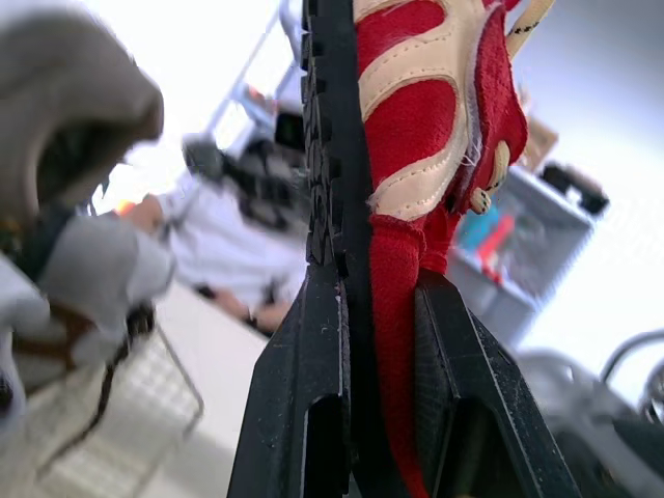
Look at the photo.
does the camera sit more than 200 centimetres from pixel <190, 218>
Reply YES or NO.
NO

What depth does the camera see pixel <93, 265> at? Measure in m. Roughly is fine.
0.19

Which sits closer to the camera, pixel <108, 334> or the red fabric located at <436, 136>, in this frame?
red fabric located at <436, 136>

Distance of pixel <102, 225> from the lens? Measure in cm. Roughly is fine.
20

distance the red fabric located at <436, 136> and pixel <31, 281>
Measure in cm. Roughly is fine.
19

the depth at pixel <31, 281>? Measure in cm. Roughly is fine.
18

